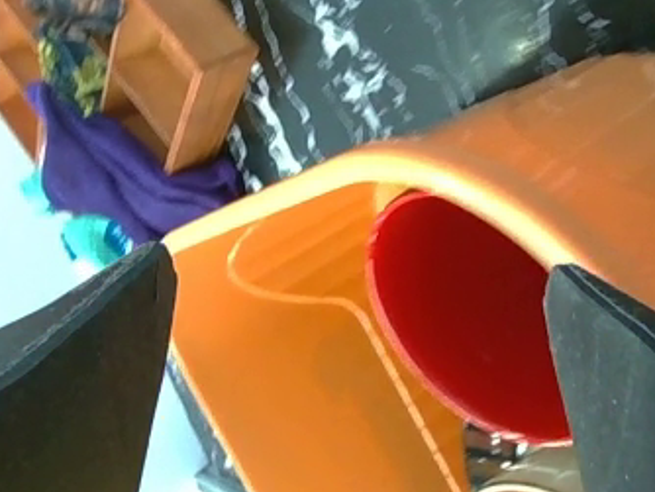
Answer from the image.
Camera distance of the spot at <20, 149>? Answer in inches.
Roughly 34.5 inches
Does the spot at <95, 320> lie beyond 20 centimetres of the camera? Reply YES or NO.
NO
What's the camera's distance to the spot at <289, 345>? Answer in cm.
Roughly 43.2 centimetres
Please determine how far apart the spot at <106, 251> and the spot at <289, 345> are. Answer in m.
Roughly 0.351 metres
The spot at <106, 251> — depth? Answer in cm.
Roughly 72.7 centimetres
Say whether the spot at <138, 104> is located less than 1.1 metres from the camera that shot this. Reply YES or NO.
YES
